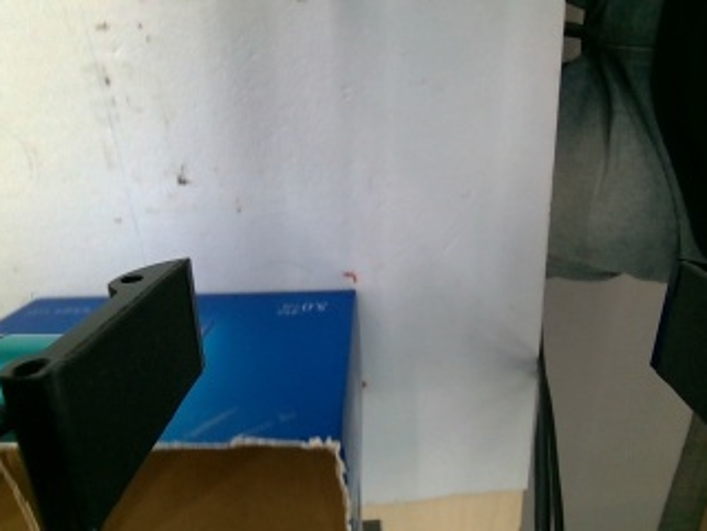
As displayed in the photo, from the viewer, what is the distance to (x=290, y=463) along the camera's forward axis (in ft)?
1.10

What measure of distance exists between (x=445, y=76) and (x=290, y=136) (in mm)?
109

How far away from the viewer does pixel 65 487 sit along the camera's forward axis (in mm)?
66

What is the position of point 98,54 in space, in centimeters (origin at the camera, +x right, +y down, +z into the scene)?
(-16.2, -13.4, 31.4)

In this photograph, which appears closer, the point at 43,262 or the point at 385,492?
the point at 43,262

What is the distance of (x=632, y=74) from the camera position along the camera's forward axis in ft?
1.28

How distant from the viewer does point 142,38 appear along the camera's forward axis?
1.015 ft

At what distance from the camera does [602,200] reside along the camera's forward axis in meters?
0.40

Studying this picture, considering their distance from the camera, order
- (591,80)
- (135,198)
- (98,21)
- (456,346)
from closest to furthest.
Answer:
(98,21) < (135,198) < (456,346) < (591,80)

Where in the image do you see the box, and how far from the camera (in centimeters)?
(272,377), 26.0 centimeters

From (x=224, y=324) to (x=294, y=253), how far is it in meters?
0.07

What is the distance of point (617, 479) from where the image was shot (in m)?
1.24

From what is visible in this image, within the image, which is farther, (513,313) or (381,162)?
(513,313)

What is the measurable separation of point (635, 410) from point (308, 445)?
1.22 meters

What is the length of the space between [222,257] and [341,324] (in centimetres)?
11.0

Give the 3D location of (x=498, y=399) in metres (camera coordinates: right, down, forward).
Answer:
(0.122, 0.112, 0.396)

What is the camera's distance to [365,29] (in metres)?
0.30

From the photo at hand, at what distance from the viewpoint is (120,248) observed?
0.36m
